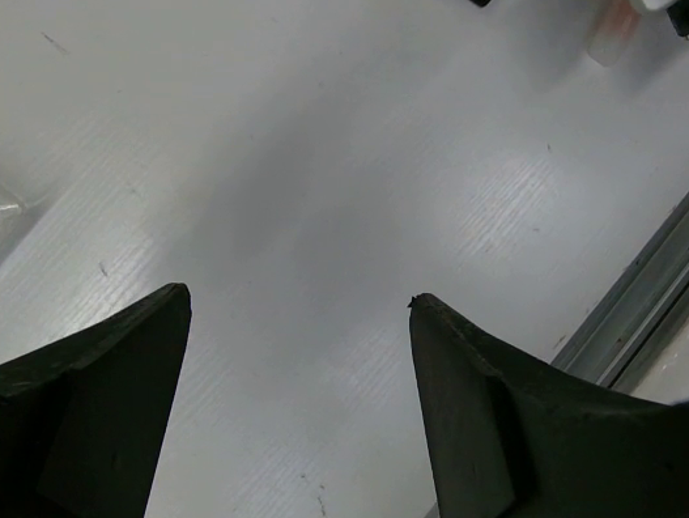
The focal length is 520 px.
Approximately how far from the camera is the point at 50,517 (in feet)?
0.248

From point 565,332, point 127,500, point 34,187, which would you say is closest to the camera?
point 127,500

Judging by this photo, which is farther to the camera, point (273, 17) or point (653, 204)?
point (653, 204)

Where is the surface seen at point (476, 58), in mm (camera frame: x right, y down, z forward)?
(89, -135, 346)

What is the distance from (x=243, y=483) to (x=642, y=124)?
377 millimetres

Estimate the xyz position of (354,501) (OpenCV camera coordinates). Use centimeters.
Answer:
(0.7, 16.2, 34.8)

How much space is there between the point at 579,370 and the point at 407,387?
0.448 ft

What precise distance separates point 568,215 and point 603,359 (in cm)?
11.3

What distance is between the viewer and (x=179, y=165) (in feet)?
0.991

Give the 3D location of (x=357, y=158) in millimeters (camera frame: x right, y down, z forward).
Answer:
(8, -64, 330)

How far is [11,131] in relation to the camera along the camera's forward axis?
0.909 ft

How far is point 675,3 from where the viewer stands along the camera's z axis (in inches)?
9.49

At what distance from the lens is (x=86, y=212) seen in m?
0.291

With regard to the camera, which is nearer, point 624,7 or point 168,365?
point 168,365

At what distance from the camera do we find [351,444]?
1.128 feet

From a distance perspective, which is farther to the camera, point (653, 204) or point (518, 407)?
point (653, 204)

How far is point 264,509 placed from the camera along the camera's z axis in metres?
0.332

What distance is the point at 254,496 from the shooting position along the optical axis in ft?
1.080

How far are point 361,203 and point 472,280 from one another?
9.5 centimetres

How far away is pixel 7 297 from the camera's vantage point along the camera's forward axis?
283 mm

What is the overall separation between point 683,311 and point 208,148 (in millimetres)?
373

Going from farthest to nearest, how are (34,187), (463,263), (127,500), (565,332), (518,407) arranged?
(565,332) > (463,263) > (34,187) > (127,500) > (518,407)

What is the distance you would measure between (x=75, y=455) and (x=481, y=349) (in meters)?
0.073
